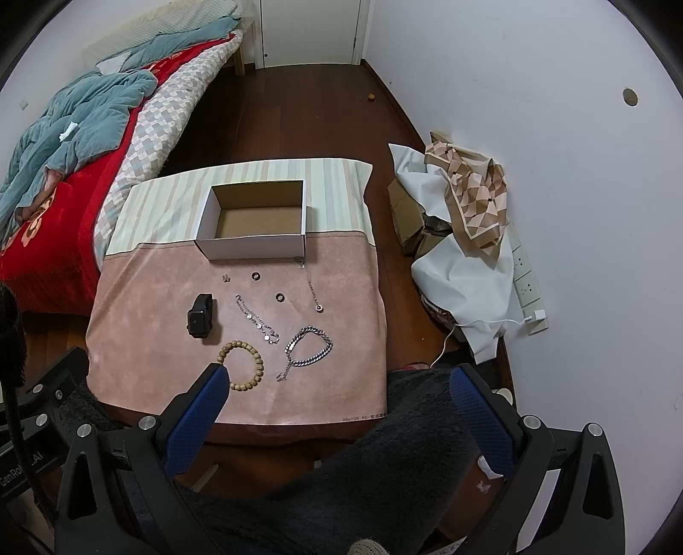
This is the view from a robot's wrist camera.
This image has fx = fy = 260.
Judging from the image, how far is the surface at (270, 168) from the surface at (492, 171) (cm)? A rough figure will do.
Close to 71cm.
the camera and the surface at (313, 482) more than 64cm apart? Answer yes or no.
no
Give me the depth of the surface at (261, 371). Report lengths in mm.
That's 373mm.
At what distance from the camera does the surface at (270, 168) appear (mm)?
Approximately 532mm.
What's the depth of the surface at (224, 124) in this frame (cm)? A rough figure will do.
Somewhere near 126cm.
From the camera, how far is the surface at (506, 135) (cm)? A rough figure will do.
About 62cm.
